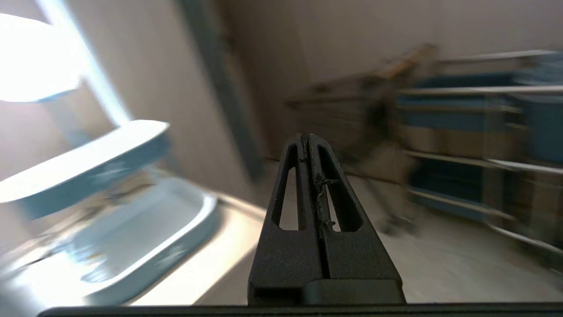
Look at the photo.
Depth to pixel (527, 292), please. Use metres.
Depth: 1.255 m.

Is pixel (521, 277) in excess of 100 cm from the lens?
Yes.

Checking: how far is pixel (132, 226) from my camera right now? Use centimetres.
About 82.2 cm from the camera.

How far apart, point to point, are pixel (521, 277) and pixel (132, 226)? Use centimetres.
They're about 165.3 cm apart.

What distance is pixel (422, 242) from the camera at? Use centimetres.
The camera is 159.7 cm from pixel (422, 242).

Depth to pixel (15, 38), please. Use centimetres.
That's 64.6 cm.

